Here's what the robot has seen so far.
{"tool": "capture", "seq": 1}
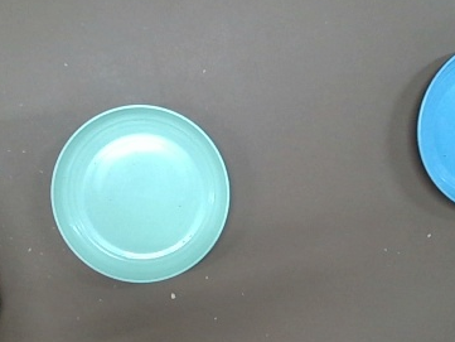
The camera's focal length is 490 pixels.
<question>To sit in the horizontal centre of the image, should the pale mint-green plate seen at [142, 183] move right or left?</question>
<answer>Right.</answer>
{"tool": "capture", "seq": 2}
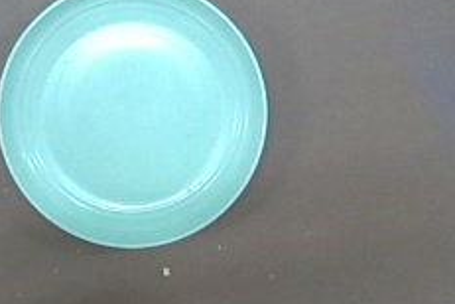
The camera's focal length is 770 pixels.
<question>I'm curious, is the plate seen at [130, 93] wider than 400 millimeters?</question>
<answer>No.</answer>
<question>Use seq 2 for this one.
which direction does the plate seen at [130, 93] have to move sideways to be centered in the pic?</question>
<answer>Right.</answer>
